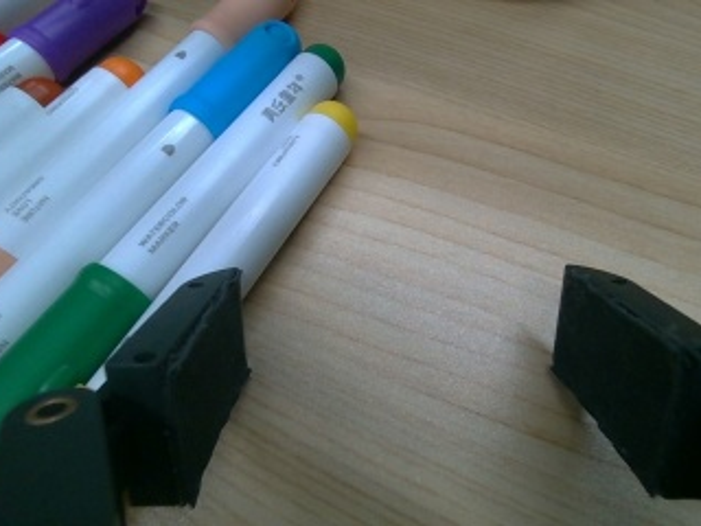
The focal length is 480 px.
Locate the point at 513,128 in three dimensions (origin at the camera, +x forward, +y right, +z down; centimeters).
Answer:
(13.9, 4.8, -4.0)

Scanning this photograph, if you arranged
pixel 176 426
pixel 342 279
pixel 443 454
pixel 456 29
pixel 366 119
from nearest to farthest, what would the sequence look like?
1. pixel 176 426
2. pixel 443 454
3. pixel 342 279
4. pixel 366 119
5. pixel 456 29

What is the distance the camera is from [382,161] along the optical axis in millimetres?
134

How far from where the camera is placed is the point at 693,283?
0.113 m

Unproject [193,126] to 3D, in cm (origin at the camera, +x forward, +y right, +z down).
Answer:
(12.4, -4.0, -3.6)

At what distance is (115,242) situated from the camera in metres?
0.111

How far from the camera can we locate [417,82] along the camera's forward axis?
0.150 meters

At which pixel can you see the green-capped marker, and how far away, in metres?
[104, 296], 0.095 metres

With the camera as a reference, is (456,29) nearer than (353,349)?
No

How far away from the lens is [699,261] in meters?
0.116

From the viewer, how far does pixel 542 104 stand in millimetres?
144

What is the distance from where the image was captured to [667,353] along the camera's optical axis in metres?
0.062

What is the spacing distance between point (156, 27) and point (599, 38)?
153mm

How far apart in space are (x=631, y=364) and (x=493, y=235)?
5.7cm

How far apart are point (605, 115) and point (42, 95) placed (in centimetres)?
16.3

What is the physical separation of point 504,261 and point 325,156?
53mm

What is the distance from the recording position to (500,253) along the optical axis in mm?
118

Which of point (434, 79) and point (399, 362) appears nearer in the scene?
point (399, 362)
